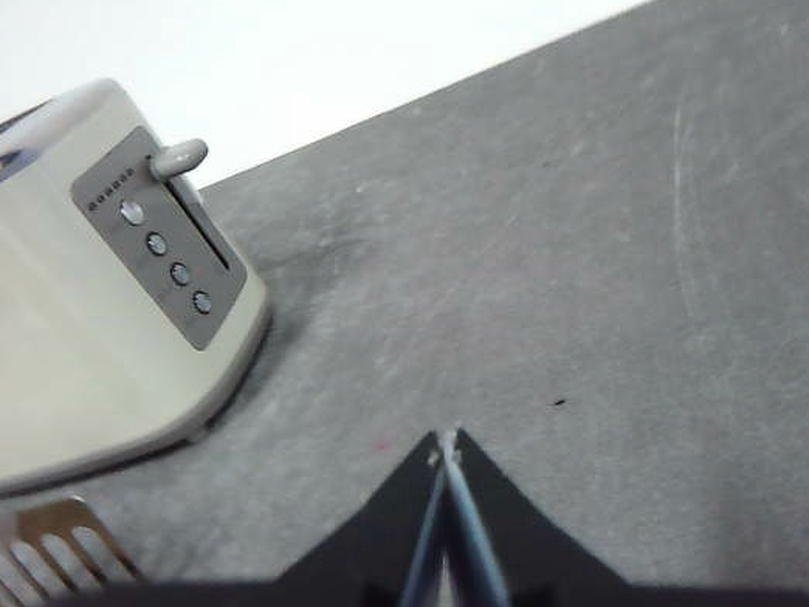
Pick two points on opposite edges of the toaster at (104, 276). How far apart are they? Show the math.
Real size ≈ 21.4 cm
Edges: (102, 81), (106, 463)
Size in the image = √((106 - 102)² + (463 - 81)²) = 382 px
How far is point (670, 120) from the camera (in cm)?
47.5
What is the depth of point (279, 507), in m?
0.332
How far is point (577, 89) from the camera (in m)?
0.594
